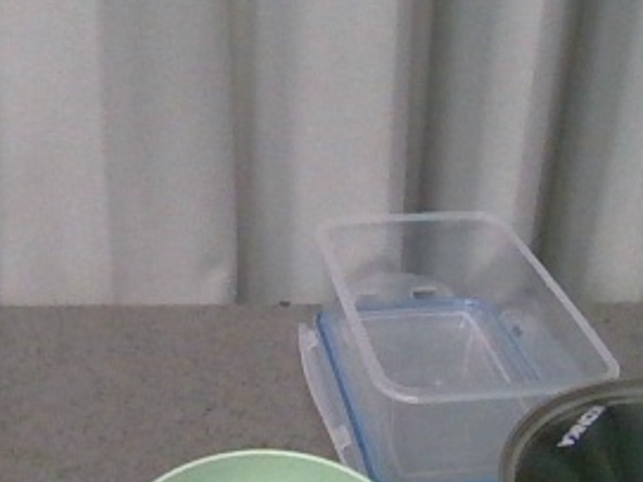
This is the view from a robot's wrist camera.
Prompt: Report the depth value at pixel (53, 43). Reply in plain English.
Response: The depth of pixel (53, 43) is 59.6 cm.

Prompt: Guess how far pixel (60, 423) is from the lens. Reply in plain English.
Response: Looking through the camera, pixel (60, 423) is about 55.5 cm away.

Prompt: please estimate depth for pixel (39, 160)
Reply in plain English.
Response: From where the picture was taken, pixel (39, 160) is about 63.3 cm away.

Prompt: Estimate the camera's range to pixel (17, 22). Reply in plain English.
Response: The z-distance from the camera to pixel (17, 22) is 58.9 cm.

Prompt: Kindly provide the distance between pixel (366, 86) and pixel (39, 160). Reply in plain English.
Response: Measured in 3D, the distance from pixel (366, 86) to pixel (39, 160) is 22.4 cm.

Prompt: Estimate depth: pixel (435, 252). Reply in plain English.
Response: From the lens, pixel (435, 252) is about 69.0 cm away.

